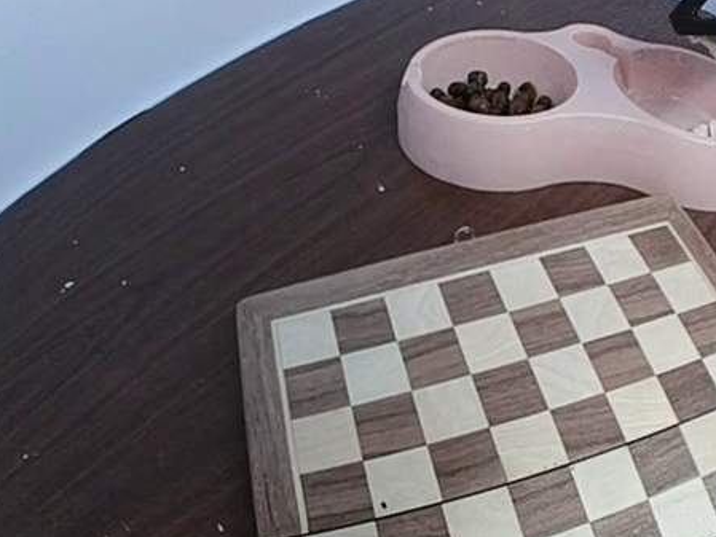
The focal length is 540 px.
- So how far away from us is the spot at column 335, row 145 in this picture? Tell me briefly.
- 0.427 m.
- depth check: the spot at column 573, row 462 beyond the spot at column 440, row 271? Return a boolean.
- False
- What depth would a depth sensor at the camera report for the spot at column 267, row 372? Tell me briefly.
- Around 0.276 m.
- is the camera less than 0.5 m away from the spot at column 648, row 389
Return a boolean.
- True
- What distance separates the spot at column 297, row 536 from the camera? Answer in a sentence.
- The depth is 0.219 m.
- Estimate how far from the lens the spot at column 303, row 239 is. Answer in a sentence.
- That's 0.366 m.
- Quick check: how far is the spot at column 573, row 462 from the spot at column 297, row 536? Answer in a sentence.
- It's about 0.130 m.
